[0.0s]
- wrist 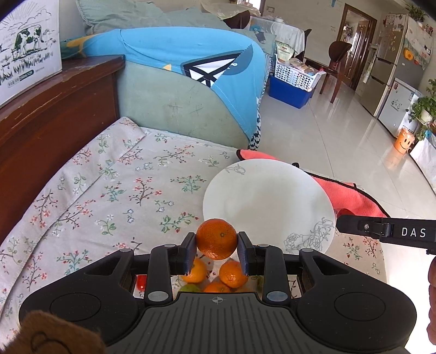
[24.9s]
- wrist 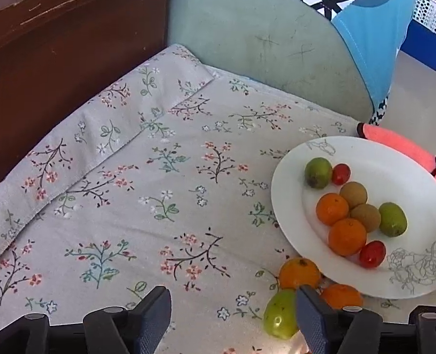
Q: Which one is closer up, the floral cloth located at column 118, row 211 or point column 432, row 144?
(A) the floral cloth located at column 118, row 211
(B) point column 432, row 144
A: (A) the floral cloth located at column 118, row 211
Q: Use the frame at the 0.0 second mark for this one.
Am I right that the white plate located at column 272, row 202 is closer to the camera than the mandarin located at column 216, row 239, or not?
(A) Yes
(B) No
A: (B) No
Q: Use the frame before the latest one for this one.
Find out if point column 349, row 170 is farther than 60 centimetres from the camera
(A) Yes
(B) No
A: (A) Yes
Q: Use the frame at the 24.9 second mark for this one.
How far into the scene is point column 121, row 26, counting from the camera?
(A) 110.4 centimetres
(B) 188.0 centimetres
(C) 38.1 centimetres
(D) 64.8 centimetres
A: (C) 38.1 centimetres
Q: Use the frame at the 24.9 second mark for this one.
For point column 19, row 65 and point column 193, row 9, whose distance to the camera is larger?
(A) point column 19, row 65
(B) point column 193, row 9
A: (B) point column 193, row 9
